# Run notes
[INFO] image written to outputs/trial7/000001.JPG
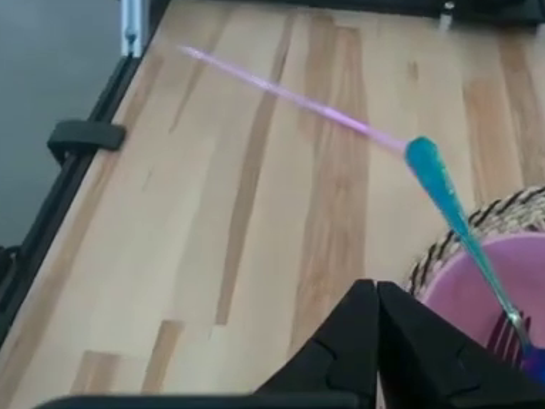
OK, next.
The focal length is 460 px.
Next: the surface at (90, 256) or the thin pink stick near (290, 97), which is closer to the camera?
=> The surface at (90, 256).
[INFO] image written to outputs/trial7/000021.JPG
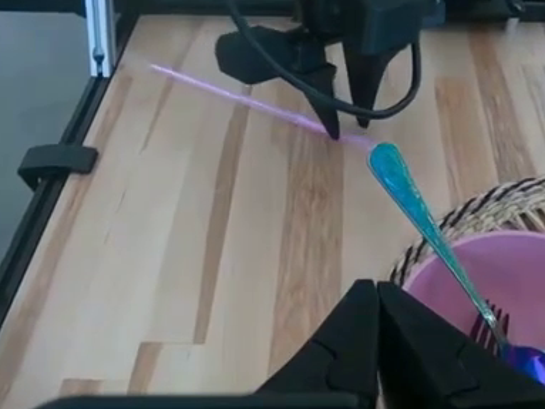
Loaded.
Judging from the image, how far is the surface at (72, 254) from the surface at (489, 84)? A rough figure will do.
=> 405 mm.
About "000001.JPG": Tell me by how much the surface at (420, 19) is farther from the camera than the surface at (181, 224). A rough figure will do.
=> 139 mm.
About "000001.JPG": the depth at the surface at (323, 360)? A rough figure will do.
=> 66 mm.
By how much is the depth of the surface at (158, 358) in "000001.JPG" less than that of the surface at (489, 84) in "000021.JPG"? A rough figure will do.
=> 126 mm.
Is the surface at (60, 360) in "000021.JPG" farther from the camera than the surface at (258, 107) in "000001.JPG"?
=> No.
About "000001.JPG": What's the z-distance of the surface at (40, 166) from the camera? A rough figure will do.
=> 425 mm.
